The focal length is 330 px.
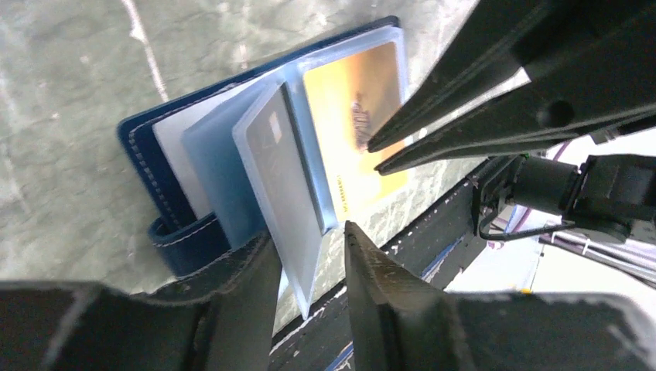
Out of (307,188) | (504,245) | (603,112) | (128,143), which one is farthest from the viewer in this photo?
(504,245)

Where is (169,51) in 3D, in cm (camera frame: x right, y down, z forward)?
(-5.7, -4.9, 11.9)

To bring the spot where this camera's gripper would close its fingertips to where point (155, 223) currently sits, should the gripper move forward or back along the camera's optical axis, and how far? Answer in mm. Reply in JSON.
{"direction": "back", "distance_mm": 19}

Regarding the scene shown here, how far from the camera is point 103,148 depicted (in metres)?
0.113

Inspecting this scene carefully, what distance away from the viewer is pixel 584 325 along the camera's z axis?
1.25 inches

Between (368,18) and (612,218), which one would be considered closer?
(368,18)

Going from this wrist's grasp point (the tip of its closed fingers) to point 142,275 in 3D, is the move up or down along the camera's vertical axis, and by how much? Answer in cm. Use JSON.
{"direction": "down", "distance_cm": 1.8}

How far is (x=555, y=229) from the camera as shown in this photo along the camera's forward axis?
35.3 centimetres

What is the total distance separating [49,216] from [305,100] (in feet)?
0.342

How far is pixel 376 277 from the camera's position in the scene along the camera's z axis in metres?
0.084

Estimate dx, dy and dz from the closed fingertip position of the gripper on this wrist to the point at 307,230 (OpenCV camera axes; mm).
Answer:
(-3, 3, 7)

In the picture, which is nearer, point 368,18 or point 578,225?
point 368,18

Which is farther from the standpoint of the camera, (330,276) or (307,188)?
(330,276)

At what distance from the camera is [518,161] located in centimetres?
39.1

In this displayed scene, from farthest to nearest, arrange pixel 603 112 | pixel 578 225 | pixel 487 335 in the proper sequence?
pixel 578 225, pixel 603 112, pixel 487 335

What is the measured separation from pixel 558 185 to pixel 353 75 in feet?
1.055

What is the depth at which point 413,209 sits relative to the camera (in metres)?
0.277

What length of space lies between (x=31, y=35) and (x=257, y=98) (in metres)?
0.068

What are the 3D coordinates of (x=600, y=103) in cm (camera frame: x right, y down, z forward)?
(6.9, -2.1, 8.4)

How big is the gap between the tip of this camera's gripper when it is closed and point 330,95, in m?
0.062

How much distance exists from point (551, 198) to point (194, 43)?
39.3 cm

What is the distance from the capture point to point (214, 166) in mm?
115

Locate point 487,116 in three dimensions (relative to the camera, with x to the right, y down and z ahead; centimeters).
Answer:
(5.3, -2.4, 11.1)

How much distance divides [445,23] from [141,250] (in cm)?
23.5

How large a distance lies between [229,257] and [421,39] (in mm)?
195

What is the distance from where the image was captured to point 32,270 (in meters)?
0.109

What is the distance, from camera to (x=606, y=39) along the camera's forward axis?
80 mm
